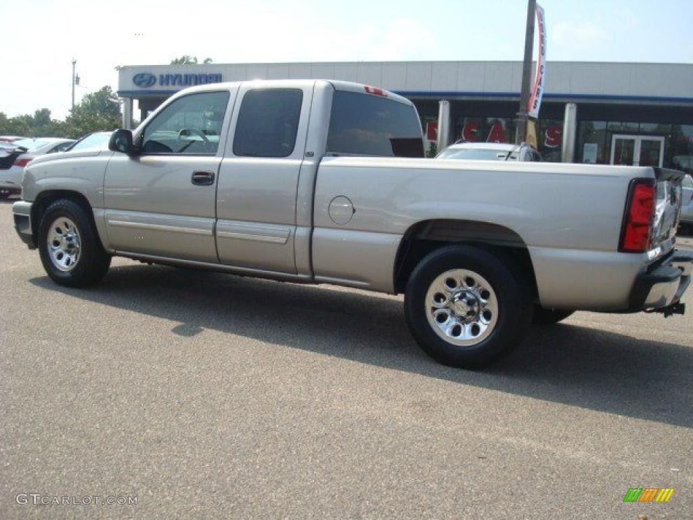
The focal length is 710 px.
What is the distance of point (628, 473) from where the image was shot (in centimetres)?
339

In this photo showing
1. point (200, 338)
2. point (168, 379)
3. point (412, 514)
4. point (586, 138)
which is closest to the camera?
point (412, 514)

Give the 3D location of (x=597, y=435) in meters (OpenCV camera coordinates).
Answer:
(1.36, 0.95, 3.86)

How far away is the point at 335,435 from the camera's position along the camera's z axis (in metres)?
3.71

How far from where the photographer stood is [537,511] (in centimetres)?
300

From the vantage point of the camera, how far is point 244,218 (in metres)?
5.71

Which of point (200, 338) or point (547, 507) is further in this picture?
point (200, 338)

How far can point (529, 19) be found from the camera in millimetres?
16734

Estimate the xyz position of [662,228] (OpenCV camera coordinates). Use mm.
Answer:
(2200, -219, 4941)

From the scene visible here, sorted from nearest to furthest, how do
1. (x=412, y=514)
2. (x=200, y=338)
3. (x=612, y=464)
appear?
1. (x=412, y=514)
2. (x=612, y=464)
3. (x=200, y=338)

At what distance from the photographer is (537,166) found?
4.57 m

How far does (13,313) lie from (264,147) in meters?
2.49

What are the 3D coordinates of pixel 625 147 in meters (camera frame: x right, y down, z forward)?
(9.61, -3.88, 24.45)

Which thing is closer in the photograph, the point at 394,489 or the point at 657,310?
the point at 394,489

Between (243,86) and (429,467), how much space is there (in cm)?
386

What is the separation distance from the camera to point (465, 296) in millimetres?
4879

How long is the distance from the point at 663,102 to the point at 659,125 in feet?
5.07

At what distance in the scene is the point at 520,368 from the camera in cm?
507

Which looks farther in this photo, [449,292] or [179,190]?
[179,190]

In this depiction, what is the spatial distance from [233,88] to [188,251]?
4.77 feet

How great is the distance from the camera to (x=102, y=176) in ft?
21.6

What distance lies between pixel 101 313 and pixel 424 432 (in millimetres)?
3392

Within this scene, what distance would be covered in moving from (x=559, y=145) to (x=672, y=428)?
75.1ft
